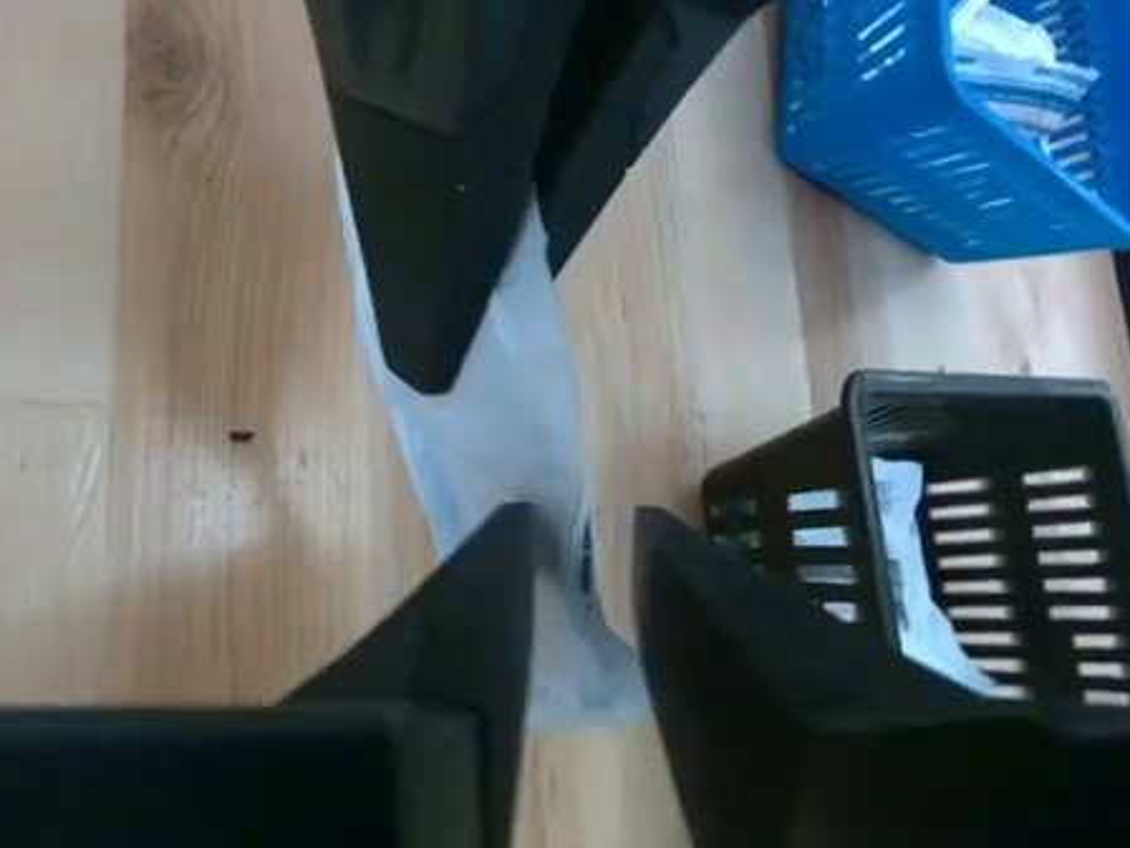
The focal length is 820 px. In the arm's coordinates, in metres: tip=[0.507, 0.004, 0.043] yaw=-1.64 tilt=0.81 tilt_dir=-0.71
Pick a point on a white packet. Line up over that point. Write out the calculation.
White packet: pixel (490, 435)
Where the gripper would land: (582, 536)
Error right in the picture ≈ -0.014 m
Error up in the picture ≈ 0.012 m
Picture right, in the arm's axes = (cos(yaw), sin(yaw)) = (cos(-1.64), sin(-1.64)) = (-0.069, -0.998)
Picture up, in the arm's axes = (-sin(yaw), cos(yaw)) = (0.998, -0.069)
Move = error right · picture right + error up · picture up = -0.014 · (-0.069, -0.998) + 0.012 · (0.998, -0.069) = (0.013, 0.013) m
Target = tip + move = (0.507, 0.004) + (0.013, 0.013) = (0.520, 0.017) m
Distance to move = √(0.013² + 0.013²) = 0.018 m
Lined up before moving (within 0.02 m)? 0.018 < 0.02, so yes
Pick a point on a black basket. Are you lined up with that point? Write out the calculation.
Black basket: pixel (1027, 506)
Where the gripper would land: (582, 536)
Error right in the picture ≈ 0.160 m
Error up in the picture ≈ 0.017 m
Picture right, in the arm's axes = (cos(yaw), sin(yaw)) = (cos(-1.64), sin(-1.64)) = (-0.069, -0.998)
Picture up, in the arm's axes = (-sin(yaw), cos(yaw)) = (0.998, -0.069)
Move = error right · picture right + error up · picture up = 0.160 · (-0.069, -0.998) + 0.017 · (0.998, -0.069) = (0.006, -0.161) m
Target = tip + move = (0.507, 0.004) + (0.006, -0.161) = (0.513, -0.157) m
Distance to move = √(0.006² + (-0.161)²) = 0.161 m
Lined up (within 0.02 m)? 0.161 ≥ 0.02, so no
